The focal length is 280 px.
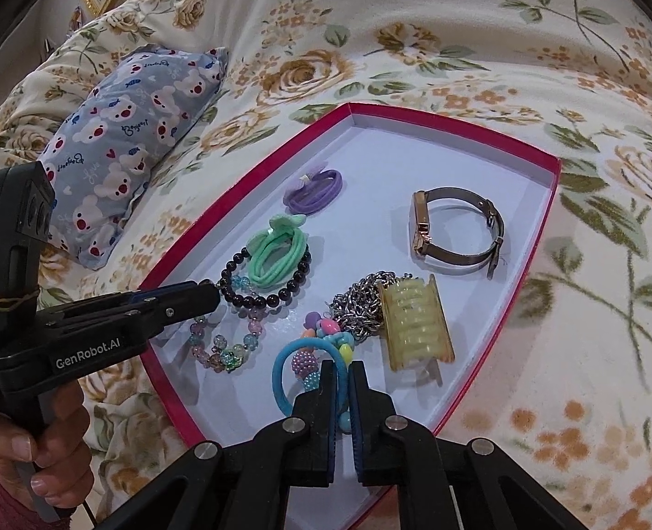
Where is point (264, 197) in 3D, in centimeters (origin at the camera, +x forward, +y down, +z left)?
(24.5, -6.1, 5.5)

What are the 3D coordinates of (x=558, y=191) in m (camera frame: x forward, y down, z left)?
(0.167, -0.066, -0.186)

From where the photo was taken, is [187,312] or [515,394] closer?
[515,394]

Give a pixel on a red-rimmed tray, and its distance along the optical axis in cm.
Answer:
(491,171), 19.1 cm

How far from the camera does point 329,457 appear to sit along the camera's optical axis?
0.215ft

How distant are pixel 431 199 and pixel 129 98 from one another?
0.594 meters

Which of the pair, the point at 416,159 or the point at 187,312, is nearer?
the point at 187,312

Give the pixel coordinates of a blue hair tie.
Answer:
[283,374]

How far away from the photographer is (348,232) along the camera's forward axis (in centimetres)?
19.4

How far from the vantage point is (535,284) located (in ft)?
0.433

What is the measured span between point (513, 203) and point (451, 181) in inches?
1.99

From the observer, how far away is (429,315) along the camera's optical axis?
4.43 inches

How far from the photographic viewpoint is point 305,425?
74 millimetres

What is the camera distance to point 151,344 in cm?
18.1

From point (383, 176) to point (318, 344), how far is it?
0.151 m

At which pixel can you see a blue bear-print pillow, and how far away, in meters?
(132, 122), 0.407 meters

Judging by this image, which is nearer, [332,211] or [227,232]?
[332,211]

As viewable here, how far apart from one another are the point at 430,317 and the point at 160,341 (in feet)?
0.631

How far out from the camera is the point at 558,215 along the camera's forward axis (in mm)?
155

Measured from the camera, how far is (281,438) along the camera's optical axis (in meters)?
0.067
